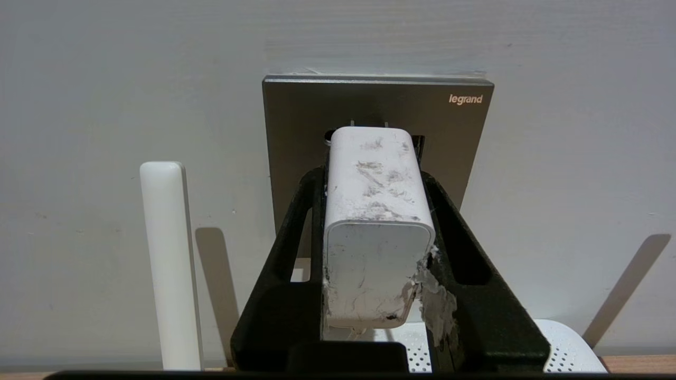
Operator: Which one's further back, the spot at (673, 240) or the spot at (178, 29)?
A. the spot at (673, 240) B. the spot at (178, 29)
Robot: A
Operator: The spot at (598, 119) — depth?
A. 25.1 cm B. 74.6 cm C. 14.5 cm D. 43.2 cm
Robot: C
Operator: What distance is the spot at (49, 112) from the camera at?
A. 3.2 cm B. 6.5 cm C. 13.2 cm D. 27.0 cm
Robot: C
